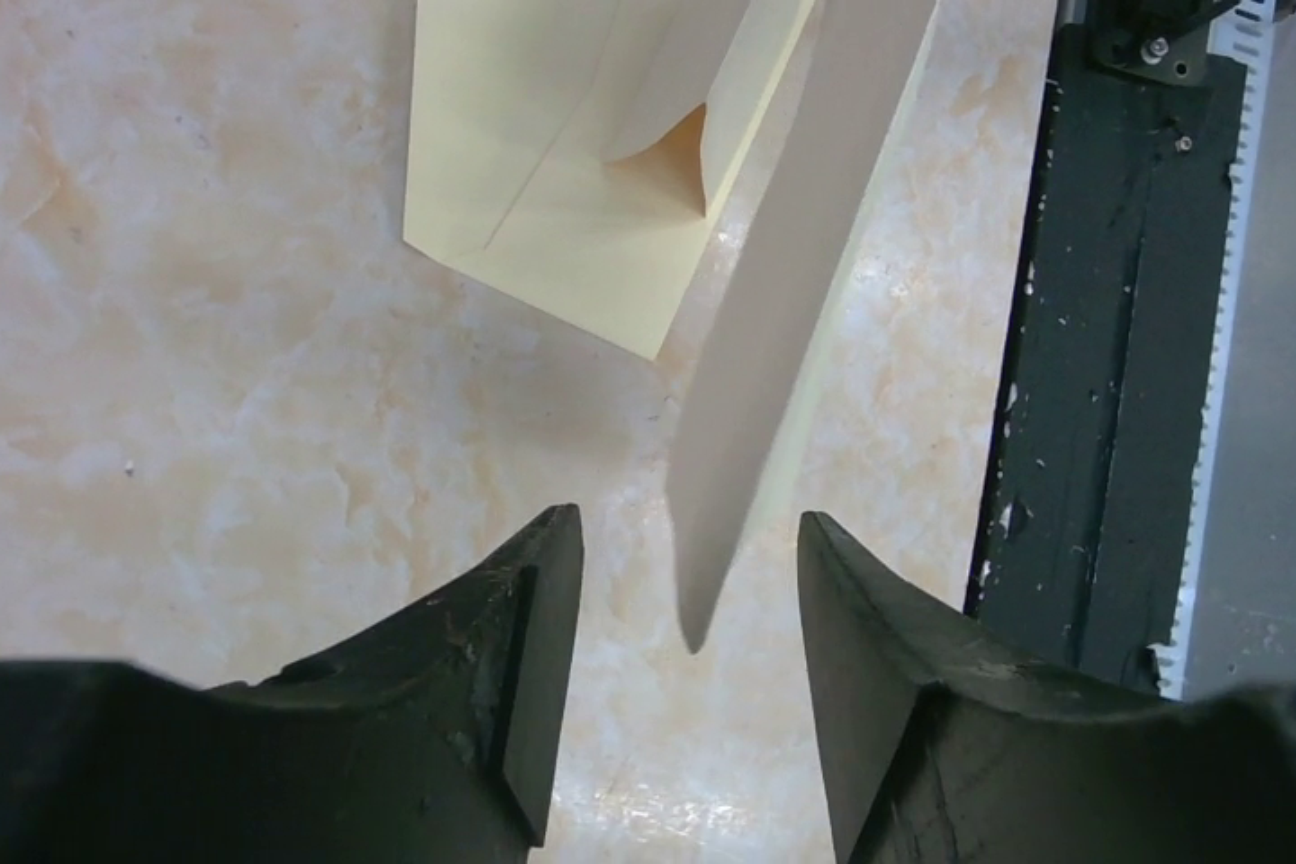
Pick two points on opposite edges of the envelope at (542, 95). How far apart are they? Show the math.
True span ≈ 15.9 cm
Endpoints: (416, 40), (732, 180)
Span in pixels = sqrt((732 - 416)^2 + (180 - 40)^2) = 346 px
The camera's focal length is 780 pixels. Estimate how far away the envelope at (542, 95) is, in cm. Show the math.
Depth = focal length * true span / span in pixels = 780 * 15.9 / 346 = 35.8 cm
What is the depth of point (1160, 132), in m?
0.426
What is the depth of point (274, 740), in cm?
4.5
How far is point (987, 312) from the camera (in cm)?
40.9
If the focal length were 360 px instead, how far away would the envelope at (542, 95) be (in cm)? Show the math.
Depth = focal length * true span / span in pixels = 360 * 15.9 / 346 = 16.5 cm
